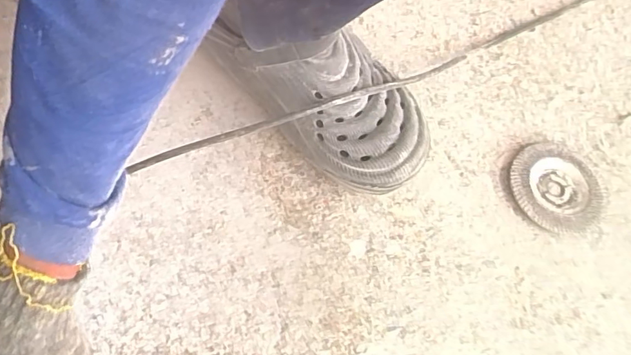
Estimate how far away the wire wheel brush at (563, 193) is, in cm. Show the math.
Opposite edges: (510, 190), (603, 190)
True size parallel to the image plane ~ 9.4 cm
Apparent size = 603 - 510 = 93 px
Focal length ~ 500 px
Distance = focal length * true size / apparent size = 500 * 9.4 / 93 = 50.5 cm
